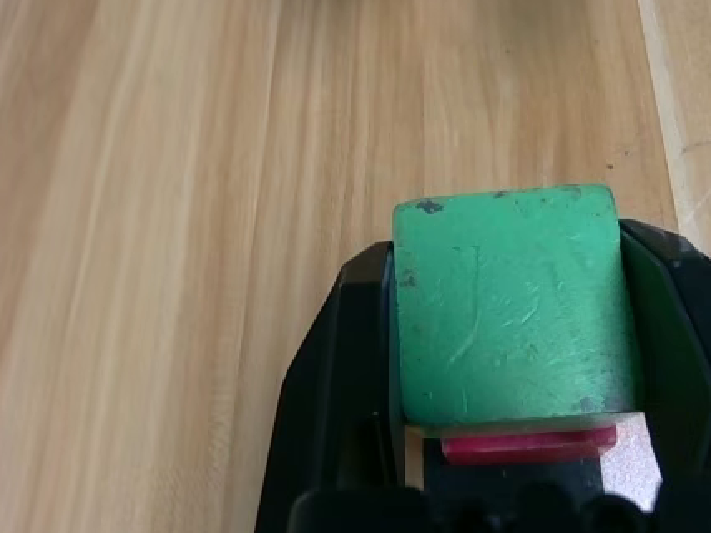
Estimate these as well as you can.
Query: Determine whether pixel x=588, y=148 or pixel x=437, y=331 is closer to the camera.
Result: Pixel x=437, y=331.
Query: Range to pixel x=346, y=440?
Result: 8 cm.
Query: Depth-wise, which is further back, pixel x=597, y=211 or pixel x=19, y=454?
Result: Pixel x=19, y=454.
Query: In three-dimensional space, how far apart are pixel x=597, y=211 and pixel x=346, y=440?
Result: 7 cm.
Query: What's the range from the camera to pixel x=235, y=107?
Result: 23 cm.
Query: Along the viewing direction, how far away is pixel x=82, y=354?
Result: 21 cm.
